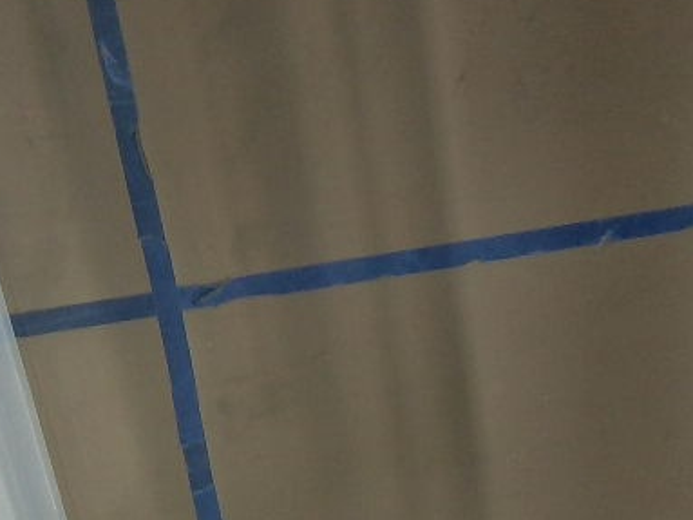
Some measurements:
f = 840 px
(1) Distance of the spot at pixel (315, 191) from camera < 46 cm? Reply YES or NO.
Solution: YES
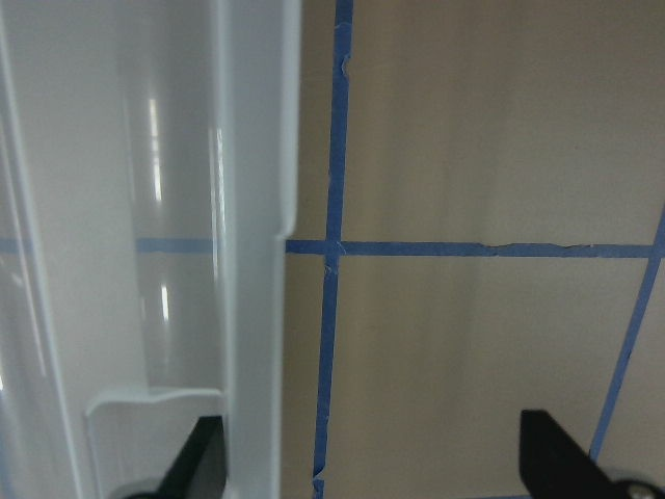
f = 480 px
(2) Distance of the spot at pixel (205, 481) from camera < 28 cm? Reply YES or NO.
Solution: YES
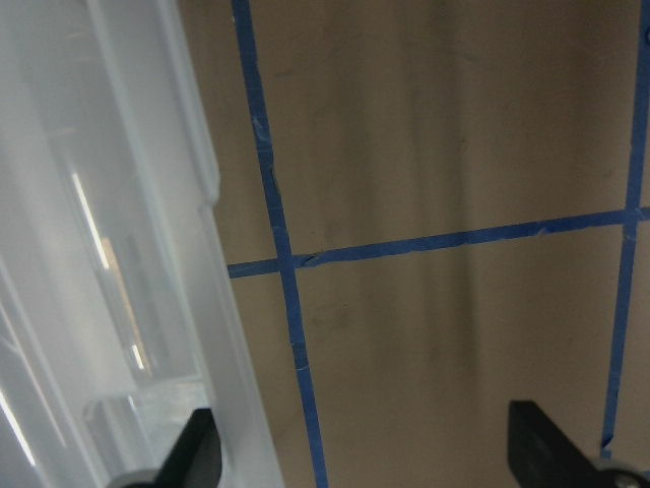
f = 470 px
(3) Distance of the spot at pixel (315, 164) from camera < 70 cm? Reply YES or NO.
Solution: YES
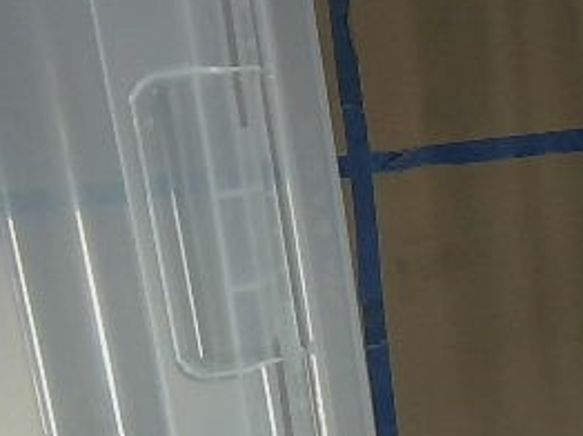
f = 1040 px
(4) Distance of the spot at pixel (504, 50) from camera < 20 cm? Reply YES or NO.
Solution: NO
